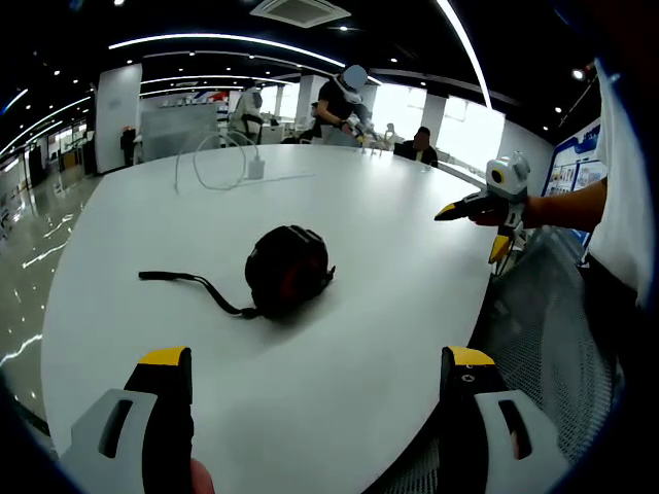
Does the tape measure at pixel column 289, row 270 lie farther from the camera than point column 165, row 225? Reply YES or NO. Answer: NO.
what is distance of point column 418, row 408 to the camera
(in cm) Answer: Point column 418, row 408 sits about 15.6 centimetres away.
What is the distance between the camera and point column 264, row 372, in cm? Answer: 17.2 centimetres from the camera.
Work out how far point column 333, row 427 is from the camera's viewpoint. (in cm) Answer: Looks like 14.0 centimetres.
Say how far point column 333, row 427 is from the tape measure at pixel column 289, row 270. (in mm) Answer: The distance is about 146 millimetres.
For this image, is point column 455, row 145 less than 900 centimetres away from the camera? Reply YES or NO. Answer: YES.
